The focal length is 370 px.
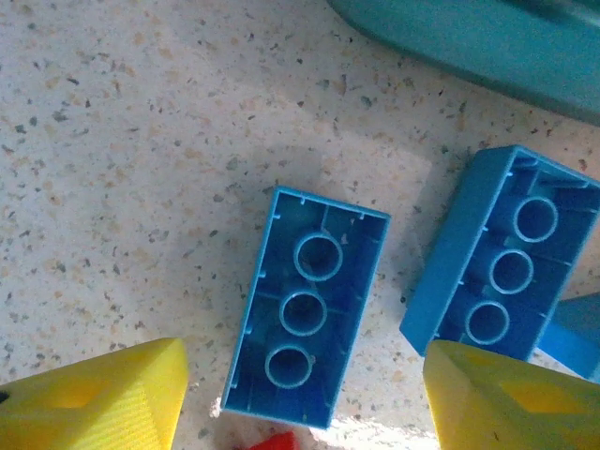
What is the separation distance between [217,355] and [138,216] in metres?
0.053

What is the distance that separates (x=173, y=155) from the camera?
11.3 centimetres

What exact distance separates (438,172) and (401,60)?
0.123 feet

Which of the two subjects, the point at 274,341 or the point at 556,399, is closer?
the point at 556,399

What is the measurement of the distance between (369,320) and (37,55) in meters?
0.132

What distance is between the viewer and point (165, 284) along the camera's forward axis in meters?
0.118

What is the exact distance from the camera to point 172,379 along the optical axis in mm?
84

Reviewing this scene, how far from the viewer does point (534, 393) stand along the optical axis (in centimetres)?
6.9

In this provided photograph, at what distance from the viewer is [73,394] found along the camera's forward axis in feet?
0.232

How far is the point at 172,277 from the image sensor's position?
11.8 centimetres

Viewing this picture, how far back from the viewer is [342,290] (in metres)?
0.110

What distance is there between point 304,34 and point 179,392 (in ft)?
0.350

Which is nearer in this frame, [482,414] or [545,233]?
[482,414]

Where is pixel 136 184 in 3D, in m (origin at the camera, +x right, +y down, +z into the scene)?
(-0.051, -0.013, 0.113)

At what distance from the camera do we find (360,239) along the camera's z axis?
106 millimetres

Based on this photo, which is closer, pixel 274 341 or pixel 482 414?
pixel 482 414

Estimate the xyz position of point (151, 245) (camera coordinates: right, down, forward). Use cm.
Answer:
(-4.7, 0.7, 11.6)
